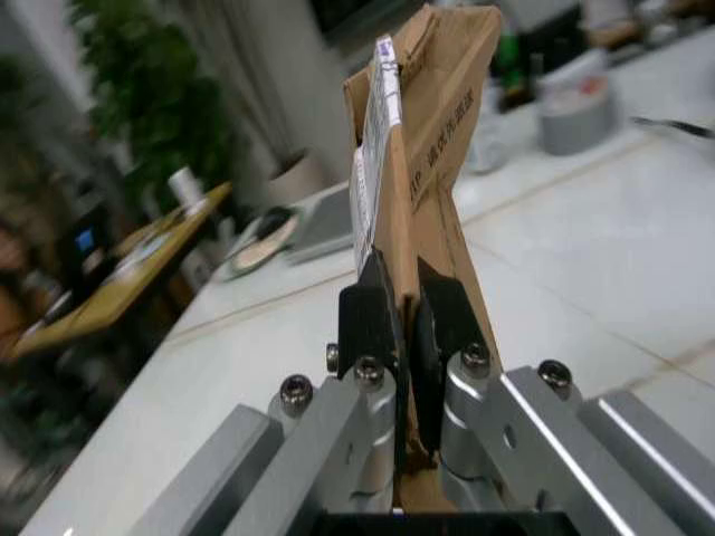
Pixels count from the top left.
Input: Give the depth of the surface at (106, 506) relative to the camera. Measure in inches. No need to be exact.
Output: Roughly 21 in.
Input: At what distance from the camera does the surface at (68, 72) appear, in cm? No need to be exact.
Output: About 247 cm.
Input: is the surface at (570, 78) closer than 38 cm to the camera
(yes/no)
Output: no
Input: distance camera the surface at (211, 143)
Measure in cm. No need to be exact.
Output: Its depth is about 272 cm.
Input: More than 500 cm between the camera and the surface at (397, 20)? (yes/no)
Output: no
